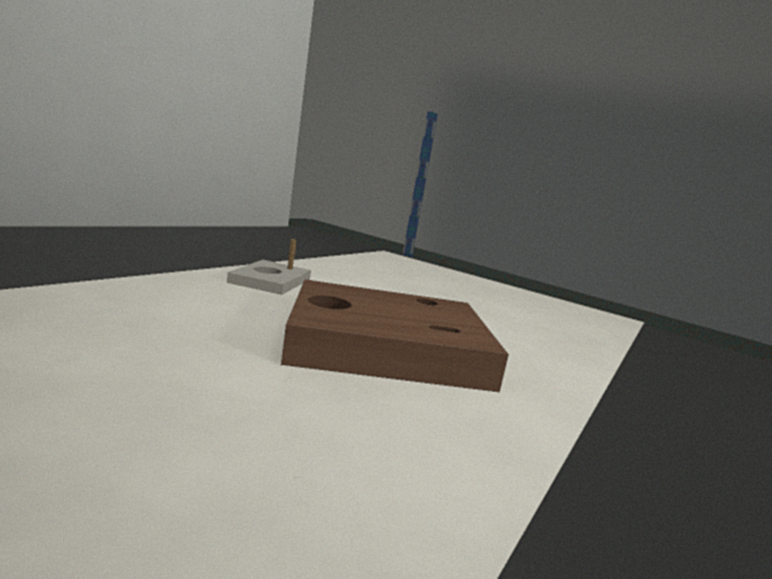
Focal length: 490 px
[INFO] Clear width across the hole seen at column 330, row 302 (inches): 1.3 in
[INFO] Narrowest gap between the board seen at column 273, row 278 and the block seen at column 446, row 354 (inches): 1.7 in
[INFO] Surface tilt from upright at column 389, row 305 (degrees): 90°
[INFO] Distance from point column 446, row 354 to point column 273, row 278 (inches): 8.7 in
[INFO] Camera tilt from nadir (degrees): 76°
